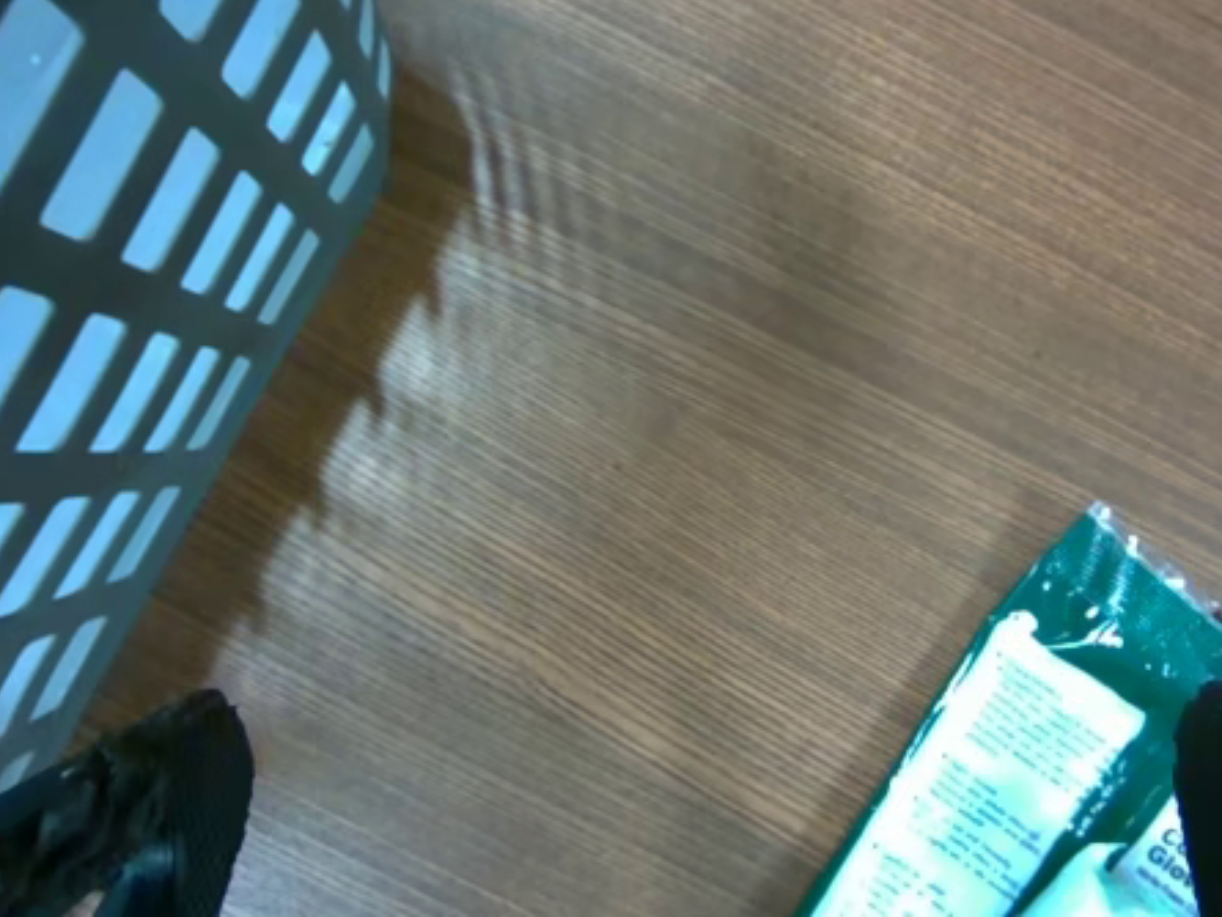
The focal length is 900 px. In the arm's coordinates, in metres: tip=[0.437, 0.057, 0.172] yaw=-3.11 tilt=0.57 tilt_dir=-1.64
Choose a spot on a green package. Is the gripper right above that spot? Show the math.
Green package: at (1020, 825)
Where the gripper would land: (672, 599)
Offset right in the image: about 0.105 m
Offset up in the image: about -0.066 m
Image right, in the arm's axes = (cos(yaw), sin(yaw)) = (cos(-3.11), sin(-3.11)) = (-1.000, -0.032)
Image up, in the arm's axes = (-sin(yaw), cos(yaw)) = (0.032, -1.000)
Move = offset right * image right + offset up * image up = 0.105 * (-1.000, -0.032) + (-0.066) * (0.032, -1.000) = (-0.107, 0.063) m
New position = tip + move = (0.437, 0.057) + (-0.107, 0.063) = (0.330, 0.120) m
Length of the move = sqrt((-0.107)^2 + 0.063^2) = 0.124 m
Lined up (within 0.02 m)? 0.124 >= 0.02, so no
